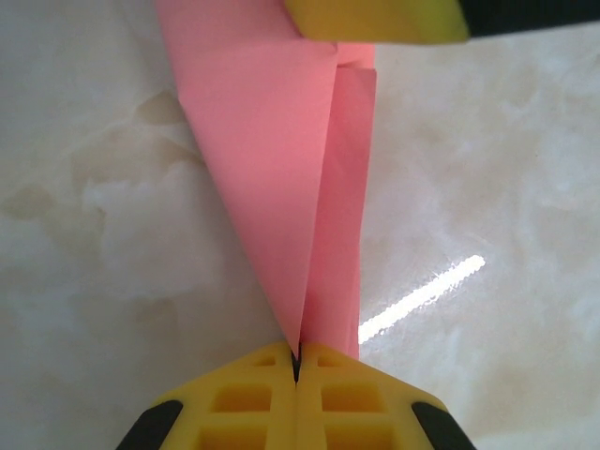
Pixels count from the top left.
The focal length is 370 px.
Depth estimate for the point at (x=421, y=162), please. 98 mm
How far into the scene is the pink folded paper at (x=281, y=170), counting from the camera? 84 mm
How far is the point at (x=22, y=247) from where the picture was taken? 82 mm
